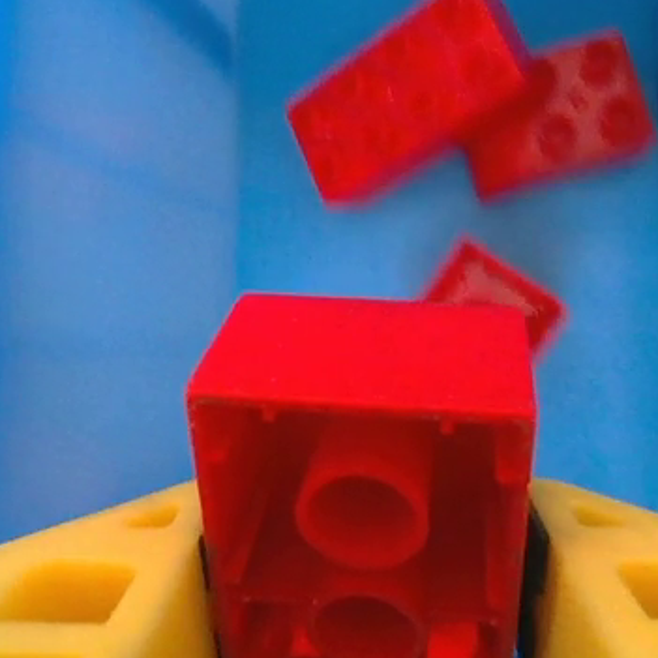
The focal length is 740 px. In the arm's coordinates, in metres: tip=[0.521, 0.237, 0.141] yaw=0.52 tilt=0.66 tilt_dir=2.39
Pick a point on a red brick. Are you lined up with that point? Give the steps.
Red brick: at (366, 499)
Spot straight below the gripper: (378, 513)
Gap right in the picture: about 0.003 m
Gap up in the picture: about 0.005 m
Picture right, in the arm's axes = (cos(yaw), sin(yaw)) = (cos(0.52), sin(0.52)) = (0.868, 0.497)
Picture up, in the arm's axes = (-sin(yaw), cos(yaw)) = (-0.497, 0.868)
Move = gap right * picture right + gap up * picture up = 0.003 * (0.868, 0.497) + 0.005 * (-0.497, 0.868) = (0.000, 0.006) m
New position = tip + move = (0.521, 0.237) + (0.000, 0.006) = (0.521, 0.243) m
Distance to move = sqrt(0.000^2 + 0.006^2) = 0.006 m
Lined up (within 0.02 m)? 0.006 < 0.02, so yes
